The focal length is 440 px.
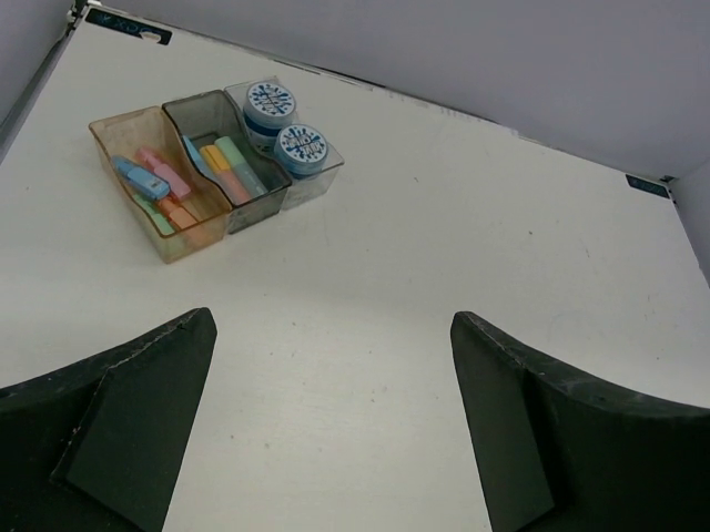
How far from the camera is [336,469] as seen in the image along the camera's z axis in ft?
1.441

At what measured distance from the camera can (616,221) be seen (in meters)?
0.783

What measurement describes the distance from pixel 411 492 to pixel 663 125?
2.688ft

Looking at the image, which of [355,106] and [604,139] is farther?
[604,139]

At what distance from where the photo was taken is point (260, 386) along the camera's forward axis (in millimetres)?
452

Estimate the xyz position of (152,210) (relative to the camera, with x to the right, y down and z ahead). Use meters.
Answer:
(-0.219, -0.068, 0.490)

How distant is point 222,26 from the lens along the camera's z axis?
672 millimetres

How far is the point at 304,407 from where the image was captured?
1.499ft

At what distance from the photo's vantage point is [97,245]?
46.4 centimetres

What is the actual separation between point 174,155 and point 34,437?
52.0 cm

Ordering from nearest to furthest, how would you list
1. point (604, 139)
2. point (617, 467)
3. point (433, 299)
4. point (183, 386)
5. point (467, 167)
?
point (617, 467) < point (183, 386) < point (433, 299) < point (467, 167) < point (604, 139)

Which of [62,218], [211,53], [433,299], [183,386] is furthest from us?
[211,53]

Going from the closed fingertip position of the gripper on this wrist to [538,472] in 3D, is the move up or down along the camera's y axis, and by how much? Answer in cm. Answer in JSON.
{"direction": "down", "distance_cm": 2.2}

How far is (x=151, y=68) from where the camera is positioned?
1.961ft

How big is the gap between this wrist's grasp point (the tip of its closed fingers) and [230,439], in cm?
32.7

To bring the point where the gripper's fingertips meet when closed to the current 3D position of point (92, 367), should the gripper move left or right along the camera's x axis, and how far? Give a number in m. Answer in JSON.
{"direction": "left", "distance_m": 0.049}

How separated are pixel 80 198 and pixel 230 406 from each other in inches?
11.22

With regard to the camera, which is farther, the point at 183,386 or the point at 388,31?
the point at 388,31

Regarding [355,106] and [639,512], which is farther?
[355,106]

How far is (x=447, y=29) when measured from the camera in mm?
673

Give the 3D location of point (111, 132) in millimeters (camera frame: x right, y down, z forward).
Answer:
(-259, -151, 474)

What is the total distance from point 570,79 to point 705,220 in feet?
1.404

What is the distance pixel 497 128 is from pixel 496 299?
1.192ft

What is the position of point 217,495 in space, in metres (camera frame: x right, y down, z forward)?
(-0.118, 0.207, 0.395)

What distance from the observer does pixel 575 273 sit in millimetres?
684

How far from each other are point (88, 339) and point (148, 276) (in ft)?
0.281

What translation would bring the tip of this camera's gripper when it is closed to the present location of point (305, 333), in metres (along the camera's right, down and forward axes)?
(-0.041, 0.055, 0.346)
